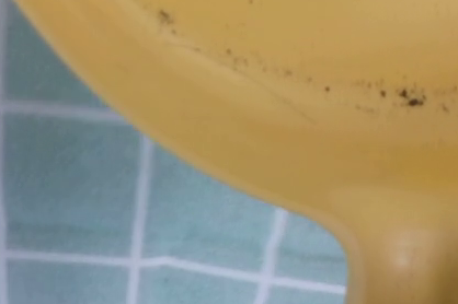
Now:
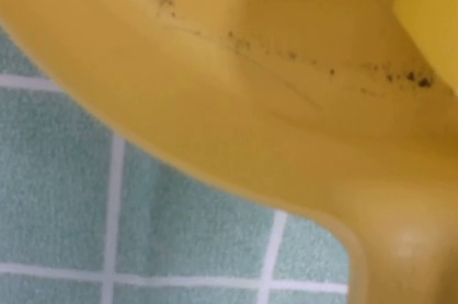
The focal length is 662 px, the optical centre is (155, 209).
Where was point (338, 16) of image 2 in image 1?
out of view
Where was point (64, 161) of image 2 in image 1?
out of view
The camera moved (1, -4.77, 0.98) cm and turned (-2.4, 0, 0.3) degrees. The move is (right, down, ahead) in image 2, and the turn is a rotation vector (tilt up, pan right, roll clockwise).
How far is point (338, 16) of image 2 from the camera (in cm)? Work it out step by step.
In image 1: out of view, so can't triangulate
Depth by eye ≈ 12.6 cm
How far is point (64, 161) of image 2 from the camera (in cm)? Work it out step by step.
In image 1: out of view, so can't triangulate
Depth by eye ≈ 15.0 cm
